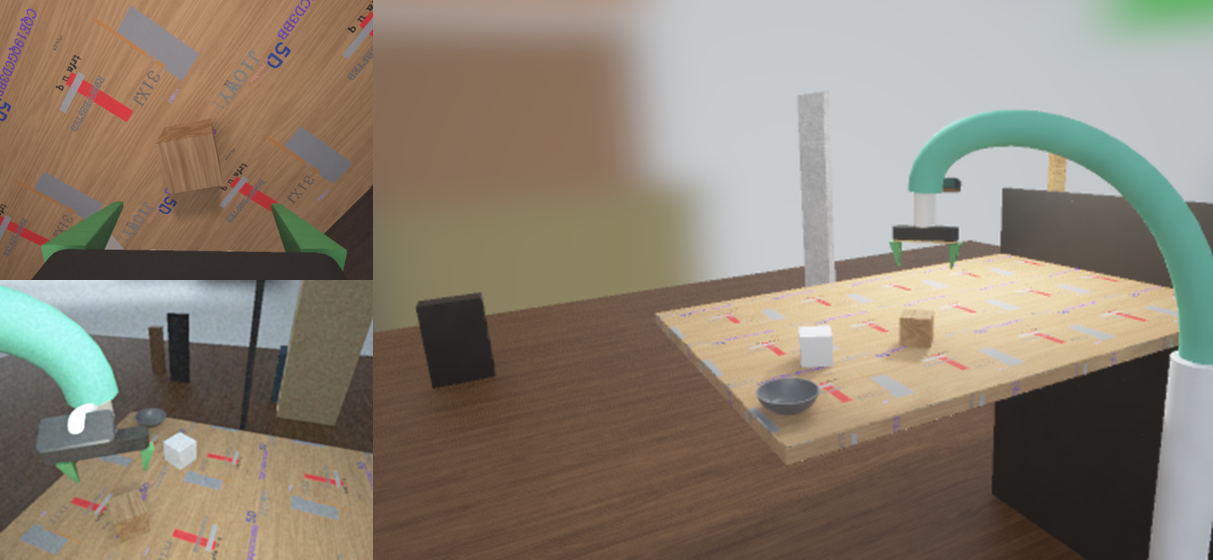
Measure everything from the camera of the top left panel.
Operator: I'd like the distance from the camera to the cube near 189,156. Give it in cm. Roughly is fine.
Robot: roughly 26cm
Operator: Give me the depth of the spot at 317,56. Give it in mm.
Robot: roughly 266mm
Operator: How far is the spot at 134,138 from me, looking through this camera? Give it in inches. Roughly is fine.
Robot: roughly 13in
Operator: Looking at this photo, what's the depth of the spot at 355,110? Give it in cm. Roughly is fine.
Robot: roughly 28cm
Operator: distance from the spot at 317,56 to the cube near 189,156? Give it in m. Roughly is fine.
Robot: roughly 0.19m
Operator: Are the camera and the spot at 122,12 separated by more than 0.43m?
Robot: no
